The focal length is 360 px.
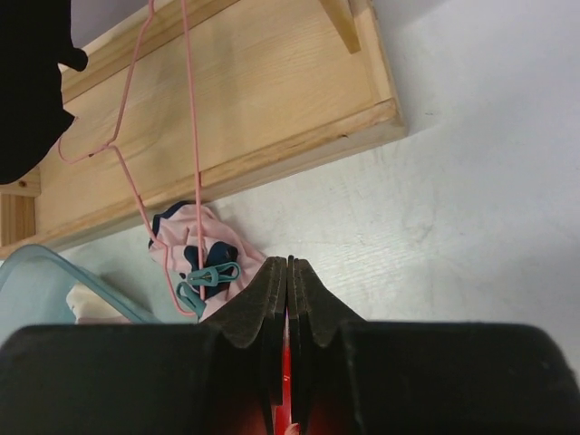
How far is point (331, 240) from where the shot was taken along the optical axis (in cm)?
33.9

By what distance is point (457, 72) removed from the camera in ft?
1.00

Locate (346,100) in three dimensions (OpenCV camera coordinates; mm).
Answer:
(56, -111, 342)

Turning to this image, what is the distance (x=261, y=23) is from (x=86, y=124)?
0.30m

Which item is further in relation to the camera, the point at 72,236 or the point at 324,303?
the point at 72,236

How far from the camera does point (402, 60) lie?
1.070 feet

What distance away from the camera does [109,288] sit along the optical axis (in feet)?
1.24

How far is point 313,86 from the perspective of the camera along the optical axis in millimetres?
359

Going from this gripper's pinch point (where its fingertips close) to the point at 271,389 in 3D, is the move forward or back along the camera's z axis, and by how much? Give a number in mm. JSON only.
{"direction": "back", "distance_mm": 97}

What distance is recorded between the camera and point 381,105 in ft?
0.91

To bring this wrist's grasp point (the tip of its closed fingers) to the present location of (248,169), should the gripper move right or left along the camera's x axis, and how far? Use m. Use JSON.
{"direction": "left", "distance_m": 0.033}

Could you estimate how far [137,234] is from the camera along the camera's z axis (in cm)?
45.3

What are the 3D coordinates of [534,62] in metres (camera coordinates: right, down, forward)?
(0.195, -0.122, 0.280)

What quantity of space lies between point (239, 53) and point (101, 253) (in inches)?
12.39

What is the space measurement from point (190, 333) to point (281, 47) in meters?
0.40

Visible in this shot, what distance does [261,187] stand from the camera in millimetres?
380

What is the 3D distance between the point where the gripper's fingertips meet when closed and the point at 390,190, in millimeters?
199

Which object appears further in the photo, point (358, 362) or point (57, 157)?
point (57, 157)

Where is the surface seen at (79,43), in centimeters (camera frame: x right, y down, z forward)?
(-27.6, -22.8, 46.7)

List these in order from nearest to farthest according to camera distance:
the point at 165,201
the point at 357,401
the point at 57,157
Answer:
1. the point at 357,401
2. the point at 165,201
3. the point at 57,157

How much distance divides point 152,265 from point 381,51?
13.50 inches

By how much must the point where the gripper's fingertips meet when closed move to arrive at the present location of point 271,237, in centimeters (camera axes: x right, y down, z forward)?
(-1.4, 0.3, 21.8)

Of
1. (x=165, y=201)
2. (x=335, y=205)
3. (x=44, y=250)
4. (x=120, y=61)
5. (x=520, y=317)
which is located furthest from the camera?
(x=120, y=61)

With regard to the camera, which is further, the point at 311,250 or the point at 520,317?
the point at 311,250

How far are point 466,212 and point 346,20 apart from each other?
0.619 ft

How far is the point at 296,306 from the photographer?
9.0 cm

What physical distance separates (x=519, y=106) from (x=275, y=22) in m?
0.26
